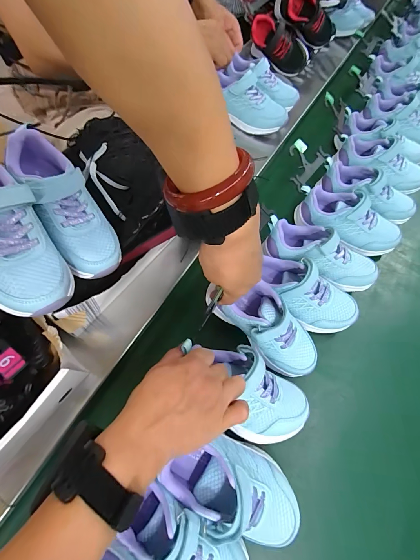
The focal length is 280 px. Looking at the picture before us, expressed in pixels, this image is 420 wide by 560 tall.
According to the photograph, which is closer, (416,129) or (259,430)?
(259,430)

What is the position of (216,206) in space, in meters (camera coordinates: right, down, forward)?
(0.005, -0.052, 0.197)

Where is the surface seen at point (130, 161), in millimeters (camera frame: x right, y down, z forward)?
(-98, -146, 346)

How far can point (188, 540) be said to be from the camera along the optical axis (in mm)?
257

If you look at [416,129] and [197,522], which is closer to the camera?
[197,522]

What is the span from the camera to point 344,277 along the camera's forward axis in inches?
16.82

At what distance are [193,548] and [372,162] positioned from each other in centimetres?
62.2

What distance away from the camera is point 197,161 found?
0.171 metres

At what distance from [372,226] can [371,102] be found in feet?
1.067

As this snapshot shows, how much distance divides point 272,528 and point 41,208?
412mm

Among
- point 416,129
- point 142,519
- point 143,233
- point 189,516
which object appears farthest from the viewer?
point 416,129

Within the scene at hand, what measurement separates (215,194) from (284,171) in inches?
18.22

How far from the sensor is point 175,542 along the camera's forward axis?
25.4cm

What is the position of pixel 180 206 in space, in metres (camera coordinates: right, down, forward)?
(-0.021, -0.053, 0.203)

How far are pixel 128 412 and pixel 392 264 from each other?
1.580 ft

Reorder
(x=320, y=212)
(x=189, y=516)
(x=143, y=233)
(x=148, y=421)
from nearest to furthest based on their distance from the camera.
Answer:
(x=148, y=421) → (x=189, y=516) → (x=143, y=233) → (x=320, y=212)

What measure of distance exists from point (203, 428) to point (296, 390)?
0.517 ft

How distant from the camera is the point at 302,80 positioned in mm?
695

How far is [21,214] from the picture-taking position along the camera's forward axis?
26.8cm

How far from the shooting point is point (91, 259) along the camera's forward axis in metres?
0.318

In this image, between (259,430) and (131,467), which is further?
(259,430)

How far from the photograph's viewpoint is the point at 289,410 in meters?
0.332

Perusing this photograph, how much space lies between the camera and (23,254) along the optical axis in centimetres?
26.7
